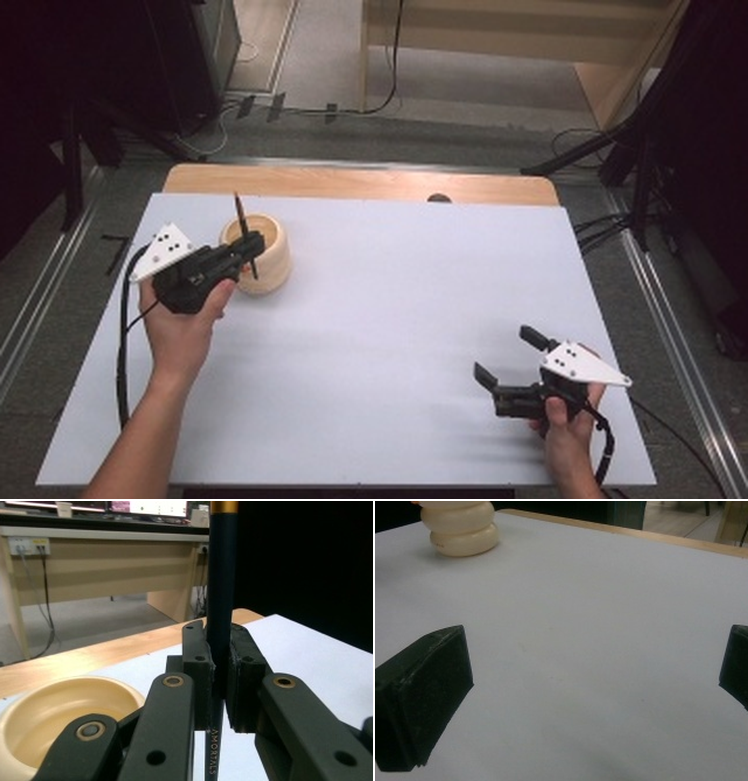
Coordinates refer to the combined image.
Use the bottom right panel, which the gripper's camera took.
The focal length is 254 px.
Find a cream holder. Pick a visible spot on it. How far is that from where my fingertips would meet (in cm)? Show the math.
Where the fingertips would meet: at (597, 655), depth ≈ 11.2 cm
Cream holder: at (460, 528), depth ≈ 35.1 cm
Forward = object depth − fingertip depth = 35.1 − 11.2 = 23.9 cm
Right of the fingertips ≈ -17.2 cm
Down from the fingertips ≈ -16.3 cm
Distance = √(forward² + right² + down²) = √(23.9² + (-17.2)² + (-16.3)²) = 33.7 cm
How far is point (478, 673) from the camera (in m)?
0.198
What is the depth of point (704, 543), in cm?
43.7
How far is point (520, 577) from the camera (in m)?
0.322
